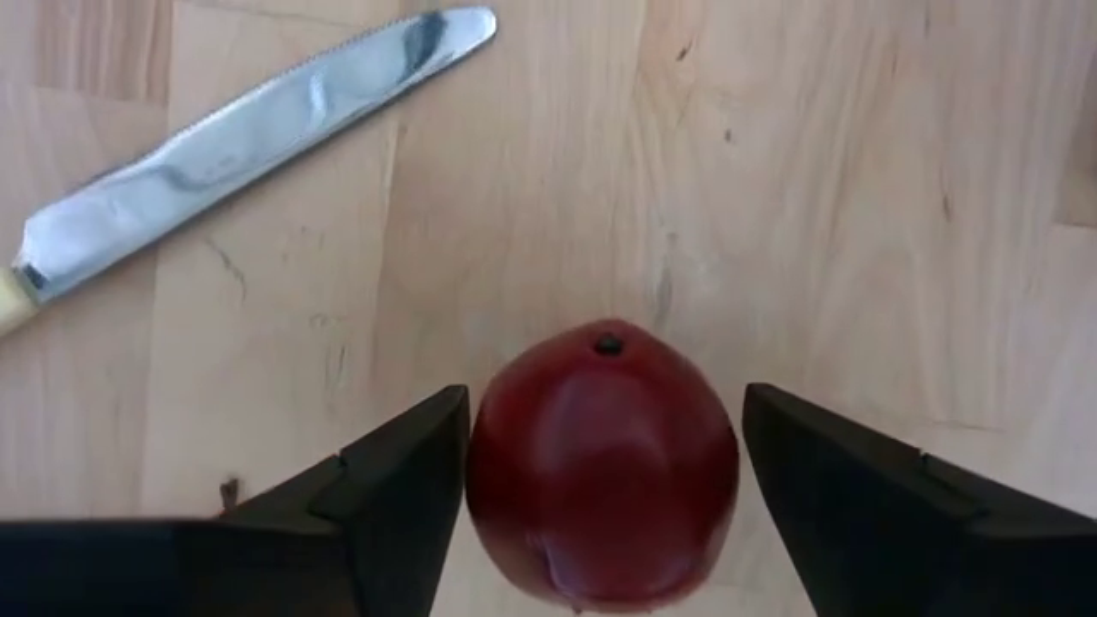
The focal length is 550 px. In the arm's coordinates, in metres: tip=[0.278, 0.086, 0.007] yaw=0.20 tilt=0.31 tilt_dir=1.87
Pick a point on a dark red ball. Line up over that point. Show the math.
Dark red ball: at (600, 463)
Where the gripper would land: (603, 405)
Error right in the image ~ -0.002 m
Error up in the image ~ -0.003 m
Image right, in the arm's axes = (cos(yaw), sin(yaw)) = (cos(0.20), sin(0.20)) = (0.980, 0.199)
Image up, in the arm's axes = (-sin(yaw), cos(yaw)) = (-0.199, 0.980)
Move = error right * image right + error up * image up = -0.002 * (0.980, 0.199) + (-0.003) * (-0.199, 0.980) = (-0.001, -0.003) m
Goal = tip + move = (0.278, 0.086) + (-0.001, -0.003) = (0.277, 0.083) m
Length of the move = sqrt((-0.001)**2 + (-0.003)**2) = 0.003 m
Lined up before the move (within 0.02 m)? 0.003 < 0.02, so yes
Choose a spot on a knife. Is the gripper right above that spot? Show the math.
Knife: at (240, 127)
Where the gripper would land: (603, 405)
Error right in the image ~ -0.073 m
Error up in the image ~ 0.056 m
Image right, in the arm's axes = (cos(yaw), sin(yaw)) = (cos(0.20), sin(0.20)) = (0.980, 0.199)
Image up, in the arm's axes = (-sin(yaw), cos(yaw)) = (-0.199, 0.980)
Move = error right * image right + error up * image up = -0.073 * (0.980, 0.199) + 0.056 * (-0.199, 0.980) = (-0.083, 0.040) m
Goal = tip + move = (0.278, 0.086) + (-0.083, 0.040) = (0.195, 0.126) m
Length of the move = sqrt((-0.083)**2 + 0.040**2) = 0.092 m
Lined up (within 0.02 m)? 0.092 >= 0.02, so no
